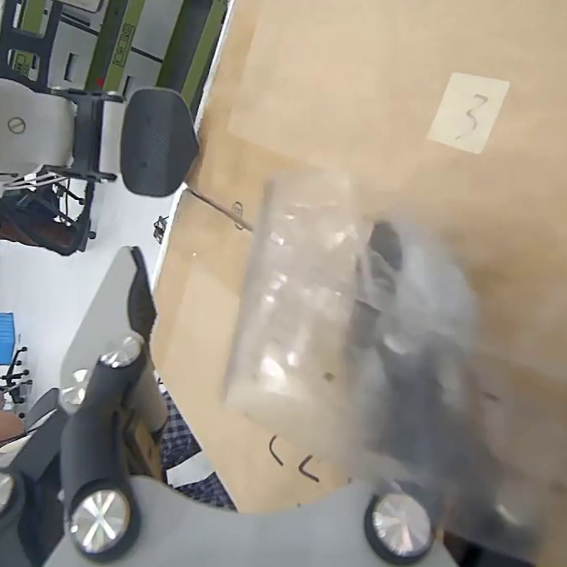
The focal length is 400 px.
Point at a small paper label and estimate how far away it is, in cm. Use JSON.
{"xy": [470, 113], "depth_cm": 10.9}
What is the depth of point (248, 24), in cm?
20.3
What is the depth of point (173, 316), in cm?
24.6
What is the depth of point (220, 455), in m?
0.196
